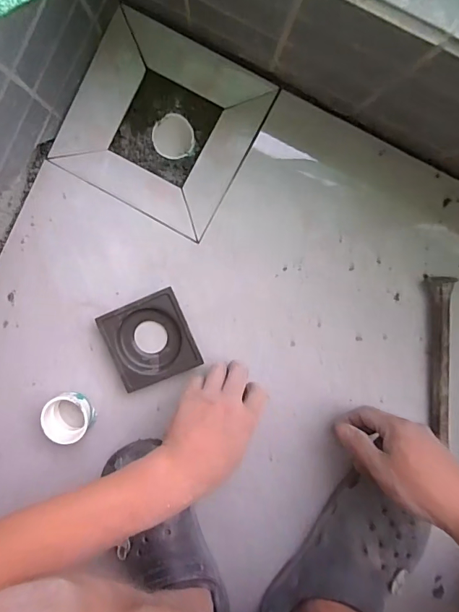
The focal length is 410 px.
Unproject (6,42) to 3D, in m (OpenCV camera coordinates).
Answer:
(-0.176, -0.209, 0.290)

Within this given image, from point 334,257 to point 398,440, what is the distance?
0.651ft

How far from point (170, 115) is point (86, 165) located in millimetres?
117

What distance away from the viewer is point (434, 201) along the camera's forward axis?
1.636 feet

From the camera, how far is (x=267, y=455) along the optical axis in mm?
539

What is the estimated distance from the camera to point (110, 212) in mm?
473

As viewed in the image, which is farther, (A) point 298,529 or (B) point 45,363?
(A) point 298,529

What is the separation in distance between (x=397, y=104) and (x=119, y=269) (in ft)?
1.080

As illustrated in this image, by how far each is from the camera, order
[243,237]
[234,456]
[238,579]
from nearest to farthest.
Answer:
[234,456]
[243,237]
[238,579]

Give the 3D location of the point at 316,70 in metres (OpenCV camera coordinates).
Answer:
(0.081, -0.228, 0.405)

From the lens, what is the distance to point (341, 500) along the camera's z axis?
0.524 meters

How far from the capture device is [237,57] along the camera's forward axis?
1.455 ft

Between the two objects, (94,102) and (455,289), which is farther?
(455,289)

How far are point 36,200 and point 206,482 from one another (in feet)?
1.196

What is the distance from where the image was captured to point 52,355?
1.625 ft

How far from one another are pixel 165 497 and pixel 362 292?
0.310m

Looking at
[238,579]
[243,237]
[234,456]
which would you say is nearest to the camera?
[234,456]

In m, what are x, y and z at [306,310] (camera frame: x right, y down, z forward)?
(0.085, 0.003, 0.508)

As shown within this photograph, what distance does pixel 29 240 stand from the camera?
18.39 inches

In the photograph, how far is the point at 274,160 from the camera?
47.4 centimetres

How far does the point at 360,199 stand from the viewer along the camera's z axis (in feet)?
1.611

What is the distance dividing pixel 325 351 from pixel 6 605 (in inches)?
15.95

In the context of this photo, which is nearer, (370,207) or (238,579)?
(370,207)
